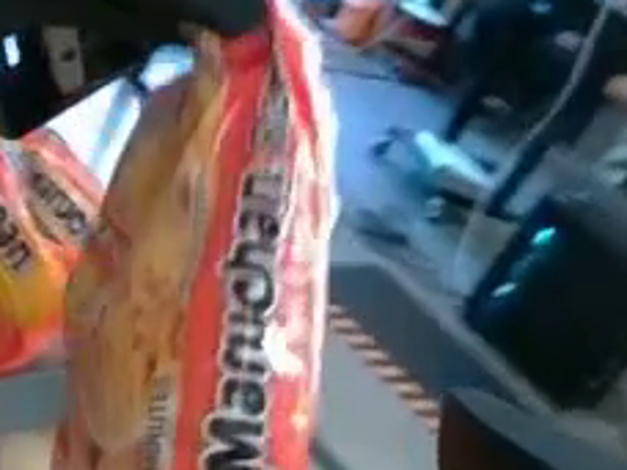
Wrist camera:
Checking: how far is the spot at x=408, y=333 from my camera right now? Round it.
2.7 m
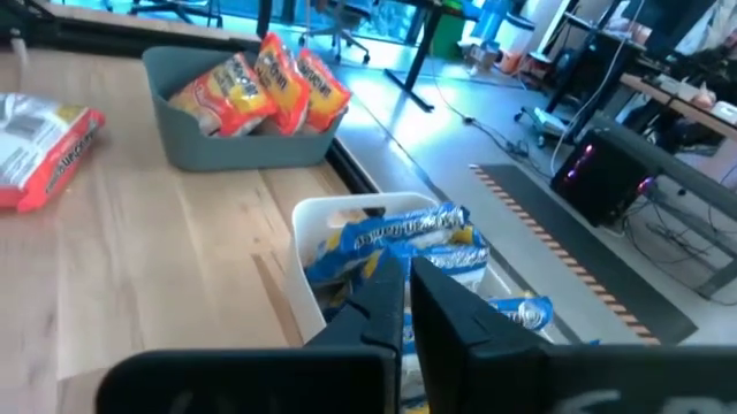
Checking: how far is the spot at x=390, y=40 from my camera right now? Round it.
4.0 m
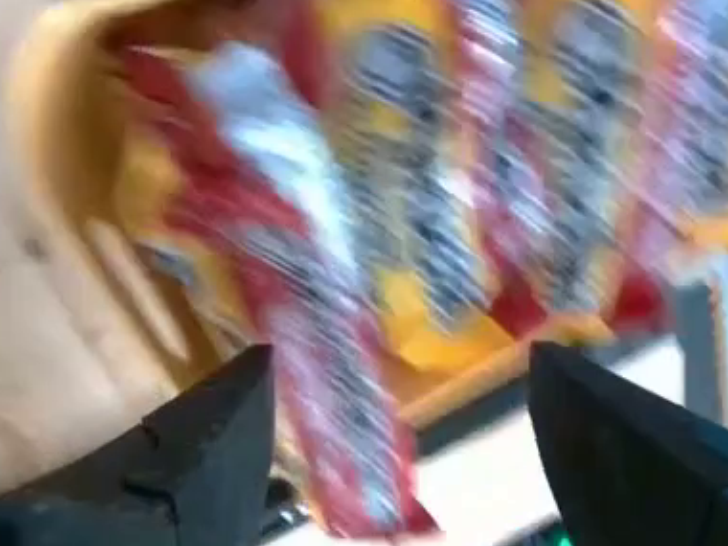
Checking: how far is the spot at x=604, y=386 from my camera right now? Round it.
0.1 m
